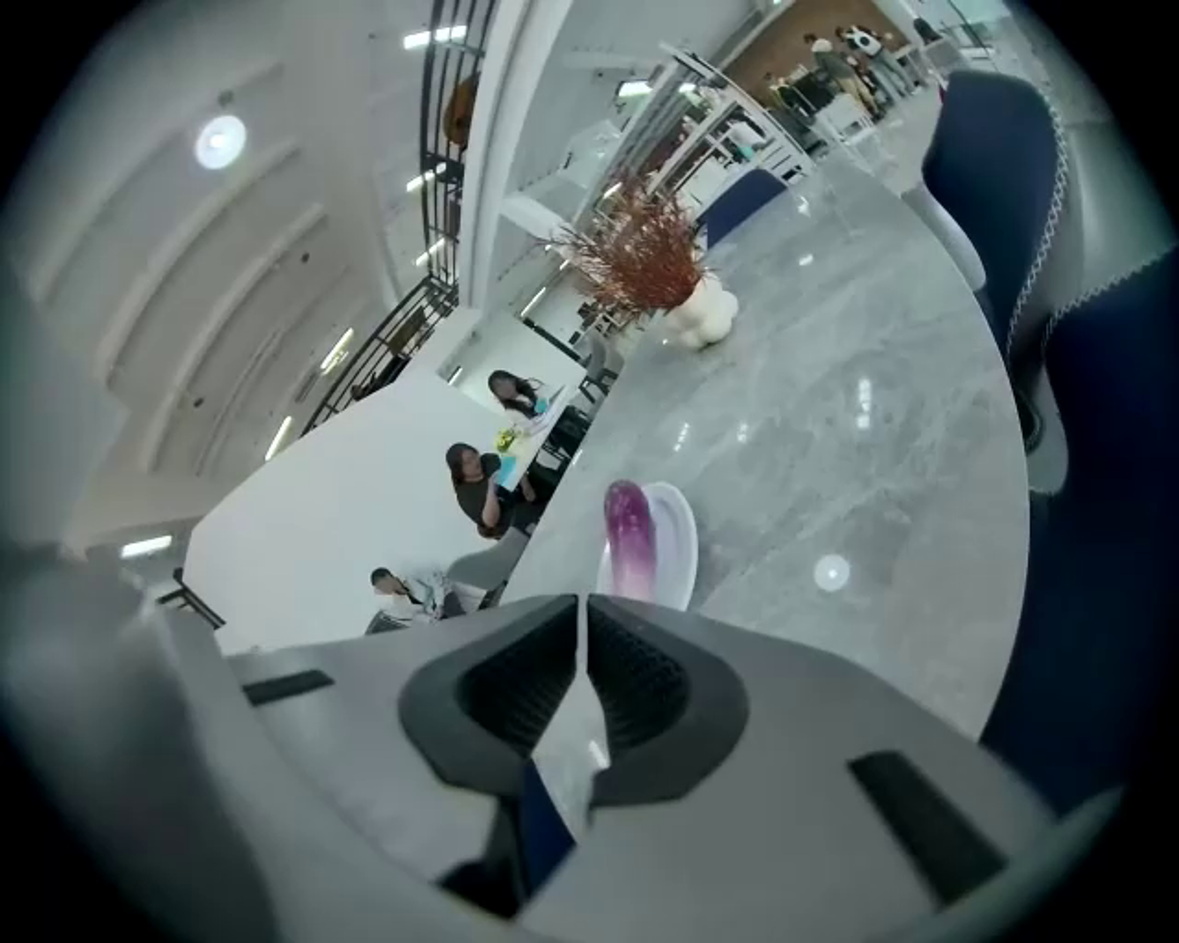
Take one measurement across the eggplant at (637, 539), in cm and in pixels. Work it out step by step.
Actual size ≈ 4.7 cm
Edge pixels: (606, 542), (654, 538)
Apparent size = √((654 - 606)² + (542 - 538)²) = 48 px
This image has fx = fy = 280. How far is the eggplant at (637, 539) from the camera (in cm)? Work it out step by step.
Depth = focal length × actual size / apparent size = 280 × 4.7 / 48 = 27.4 cm
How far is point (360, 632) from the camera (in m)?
2.38
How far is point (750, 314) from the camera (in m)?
0.36
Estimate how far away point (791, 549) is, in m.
0.17
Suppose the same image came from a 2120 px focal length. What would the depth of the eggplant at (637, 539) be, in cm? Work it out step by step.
Depth = focal length × actual size / apparent size = 2120 × 4.7 / 48 = 207.6 cm
